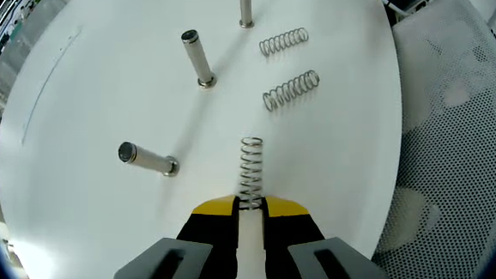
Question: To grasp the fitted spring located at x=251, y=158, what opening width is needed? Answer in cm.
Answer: About 1.5 centimeters.

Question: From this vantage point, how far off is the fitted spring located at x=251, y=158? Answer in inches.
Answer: About 5.3 inches.

